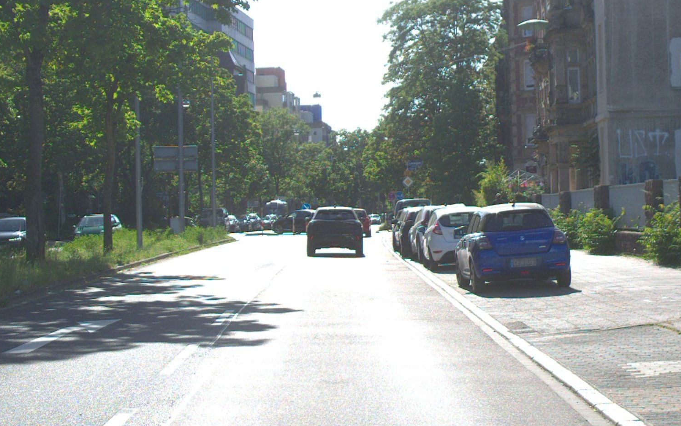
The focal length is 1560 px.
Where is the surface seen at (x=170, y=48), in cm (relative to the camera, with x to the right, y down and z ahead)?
(-400, -384, 3684)

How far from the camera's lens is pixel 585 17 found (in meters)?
62.1

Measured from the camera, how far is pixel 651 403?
12.2 metres

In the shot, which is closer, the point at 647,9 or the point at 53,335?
the point at 53,335

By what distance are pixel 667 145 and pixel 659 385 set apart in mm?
42435

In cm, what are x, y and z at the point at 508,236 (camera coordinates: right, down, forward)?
(290, 41, 2701)

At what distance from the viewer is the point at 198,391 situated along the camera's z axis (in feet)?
42.8

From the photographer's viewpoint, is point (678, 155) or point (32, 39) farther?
point (678, 155)

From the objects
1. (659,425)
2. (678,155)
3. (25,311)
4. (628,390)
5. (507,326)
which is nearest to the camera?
(659,425)

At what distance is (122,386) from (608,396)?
4011mm

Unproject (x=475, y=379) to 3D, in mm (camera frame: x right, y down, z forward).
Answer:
(1215, 1481, 14036)

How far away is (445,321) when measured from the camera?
2119 cm

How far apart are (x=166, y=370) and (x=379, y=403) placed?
276 centimetres

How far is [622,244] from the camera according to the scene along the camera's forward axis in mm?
39384

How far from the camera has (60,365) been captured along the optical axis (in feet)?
48.8

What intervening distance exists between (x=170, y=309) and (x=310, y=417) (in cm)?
1180

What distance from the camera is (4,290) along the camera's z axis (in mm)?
23575

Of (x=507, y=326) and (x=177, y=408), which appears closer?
(x=177, y=408)

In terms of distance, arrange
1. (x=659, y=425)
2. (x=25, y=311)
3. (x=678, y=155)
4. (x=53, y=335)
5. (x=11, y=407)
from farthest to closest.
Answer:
(x=678, y=155)
(x=25, y=311)
(x=53, y=335)
(x=11, y=407)
(x=659, y=425)

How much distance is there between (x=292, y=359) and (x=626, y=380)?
3547 mm

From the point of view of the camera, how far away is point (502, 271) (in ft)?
88.2

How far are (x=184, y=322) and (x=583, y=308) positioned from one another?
6212 mm

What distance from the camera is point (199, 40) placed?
36.1 metres
